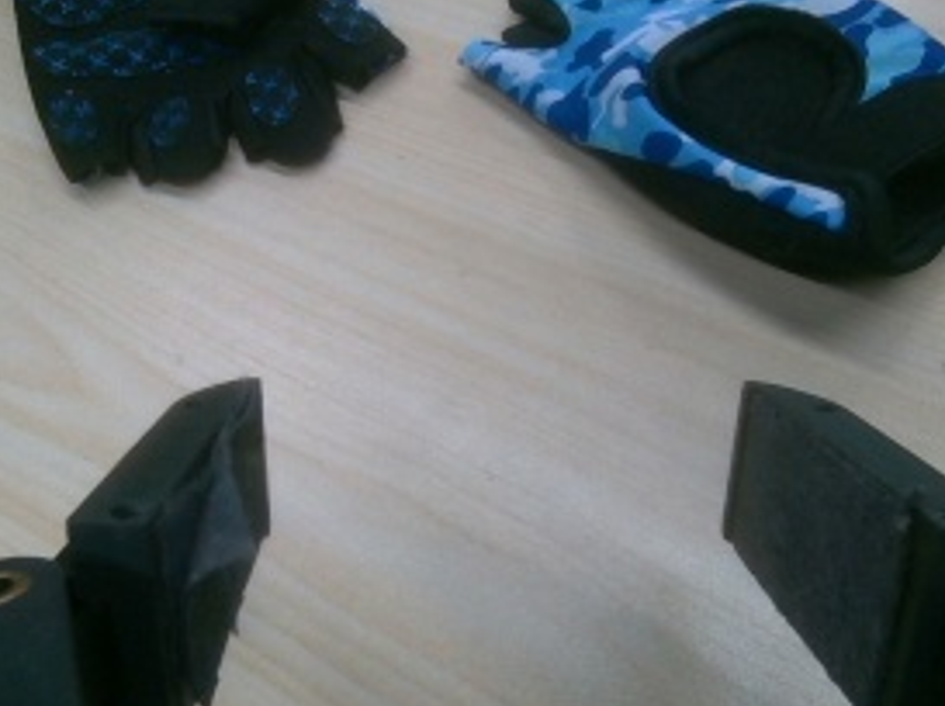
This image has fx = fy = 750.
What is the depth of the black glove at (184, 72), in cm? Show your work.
True size ≈ 9.0 cm
Endpoints: (25, 72), (379, 72)
Size in pixels = 379 − 25 = 354 px
Distance from the camera = focal length × true size ÷ size in pixels = 750 × 9.0 ÷ 354 = 19.1 cm
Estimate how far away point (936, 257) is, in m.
0.154
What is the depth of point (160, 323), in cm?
16.1
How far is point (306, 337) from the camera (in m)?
0.156
